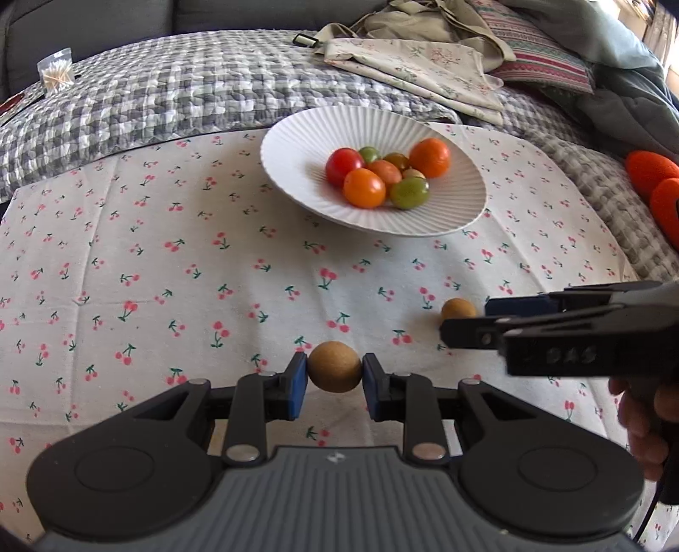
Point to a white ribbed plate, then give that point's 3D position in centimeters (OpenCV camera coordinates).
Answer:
(297, 148), at (-3.7, -13.3, 28.7)

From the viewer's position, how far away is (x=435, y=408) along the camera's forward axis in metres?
0.079

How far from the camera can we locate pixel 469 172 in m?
0.289

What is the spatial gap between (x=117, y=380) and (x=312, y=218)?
202 millimetres

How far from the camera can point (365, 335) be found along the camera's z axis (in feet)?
0.698

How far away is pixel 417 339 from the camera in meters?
0.216

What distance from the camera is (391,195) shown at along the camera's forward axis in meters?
0.264

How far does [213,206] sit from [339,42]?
1.446 ft

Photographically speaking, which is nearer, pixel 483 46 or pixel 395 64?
pixel 395 64

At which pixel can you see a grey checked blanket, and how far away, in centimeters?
(140,97), 29.1 centimeters

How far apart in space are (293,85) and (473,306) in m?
0.343

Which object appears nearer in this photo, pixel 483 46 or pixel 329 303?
pixel 329 303

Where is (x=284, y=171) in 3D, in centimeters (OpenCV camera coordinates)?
(-4.3, -9.7, 25.5)

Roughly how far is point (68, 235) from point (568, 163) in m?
0.670

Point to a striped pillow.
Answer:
[538, 58]

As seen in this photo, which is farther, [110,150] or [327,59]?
[327,59]

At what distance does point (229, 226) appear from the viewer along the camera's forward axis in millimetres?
253

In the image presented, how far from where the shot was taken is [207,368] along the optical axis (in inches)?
7.29

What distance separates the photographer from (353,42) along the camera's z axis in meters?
0.479

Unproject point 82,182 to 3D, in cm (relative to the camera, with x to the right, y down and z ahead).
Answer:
(-29.8, -12.1, 26.9)
